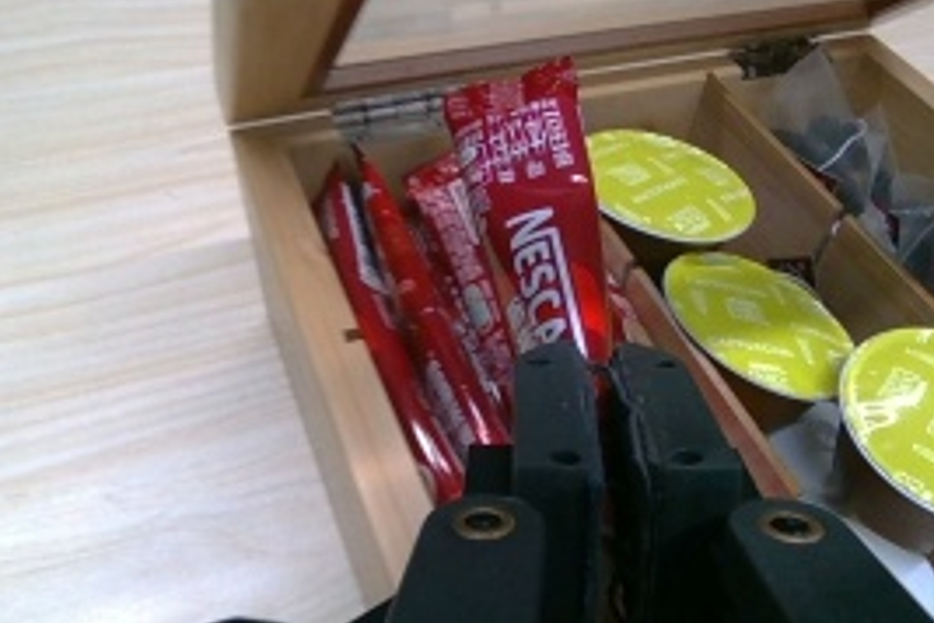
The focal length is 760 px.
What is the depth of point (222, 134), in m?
0.315
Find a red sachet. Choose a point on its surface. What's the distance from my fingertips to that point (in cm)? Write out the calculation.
Where the fingertips would meet: pixel (596, 421), depth ≈ 11.4 cm
Red sachet: pixel (512, 117), depth ≈ 12.9 cm
Forward = object depth − fingertip depth = 12.9 − 11.4 = 1.5 cm
Right of the fingertips ≈ -1.3 cm
Down from the fingertips ≈ -5.1 cm
Straight-line distance = √(forward² + right² + down²) = √(1.5² + (-1.3)² + (-5.1)²) = 5.5 cm
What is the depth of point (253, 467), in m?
0.223
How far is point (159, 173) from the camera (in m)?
0.295
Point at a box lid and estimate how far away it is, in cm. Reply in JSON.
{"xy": [337, 22], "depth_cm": 14.6}
